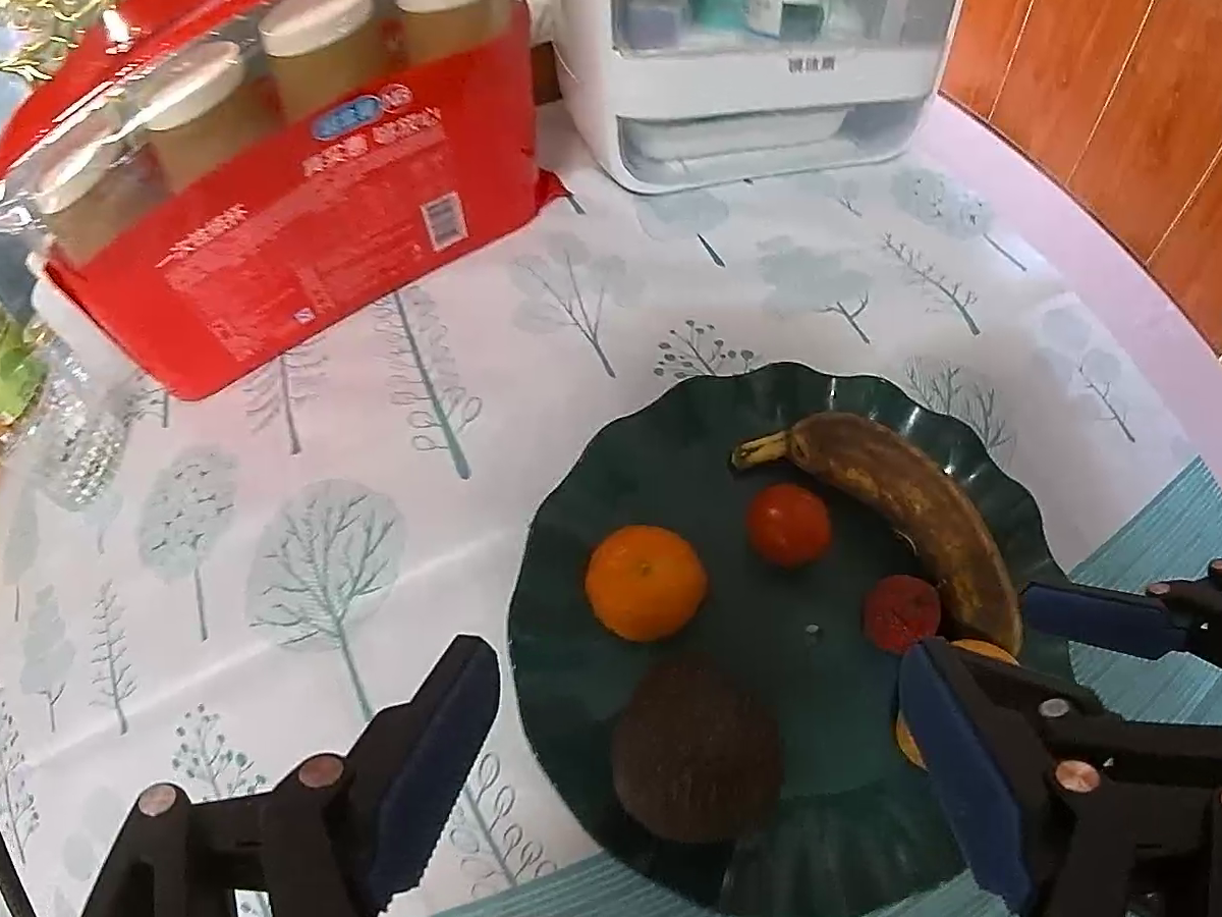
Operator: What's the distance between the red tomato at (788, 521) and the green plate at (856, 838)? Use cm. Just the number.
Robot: 13.5
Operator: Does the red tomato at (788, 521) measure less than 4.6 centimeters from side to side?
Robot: yes
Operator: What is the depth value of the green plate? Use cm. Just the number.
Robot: 21.6
